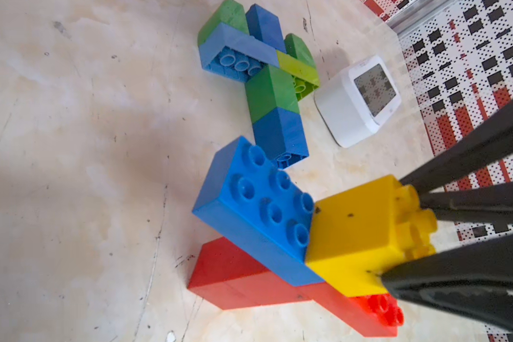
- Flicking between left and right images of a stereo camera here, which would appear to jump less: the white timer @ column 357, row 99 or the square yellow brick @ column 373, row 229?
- The white timer.
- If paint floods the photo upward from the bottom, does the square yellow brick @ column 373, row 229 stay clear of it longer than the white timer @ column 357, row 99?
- No.
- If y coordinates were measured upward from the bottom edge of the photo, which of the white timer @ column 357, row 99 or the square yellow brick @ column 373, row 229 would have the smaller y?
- The square yellow brick.
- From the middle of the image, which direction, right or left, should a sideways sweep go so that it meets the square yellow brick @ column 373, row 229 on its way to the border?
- Right.
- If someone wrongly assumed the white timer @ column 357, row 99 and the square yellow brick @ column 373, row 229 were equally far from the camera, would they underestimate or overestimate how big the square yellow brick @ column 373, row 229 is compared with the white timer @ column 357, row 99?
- Overestimate.
